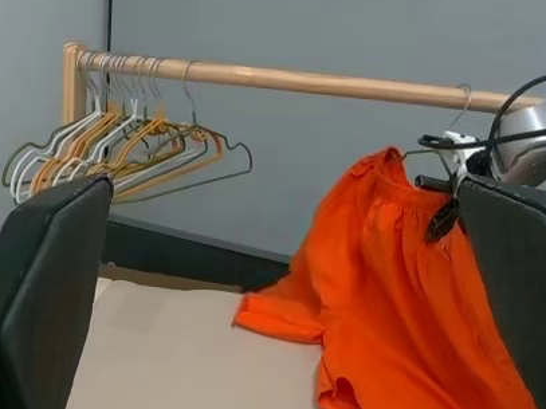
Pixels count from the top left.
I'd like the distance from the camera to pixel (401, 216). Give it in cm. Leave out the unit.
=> 57.9
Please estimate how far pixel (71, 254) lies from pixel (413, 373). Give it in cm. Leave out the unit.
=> 54.5
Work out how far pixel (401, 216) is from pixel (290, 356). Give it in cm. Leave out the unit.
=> 21.3
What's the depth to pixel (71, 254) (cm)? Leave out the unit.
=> 8.1
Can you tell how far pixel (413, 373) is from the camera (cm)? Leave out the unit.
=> 56.9
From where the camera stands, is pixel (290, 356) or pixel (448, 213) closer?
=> pixel (448, 213)
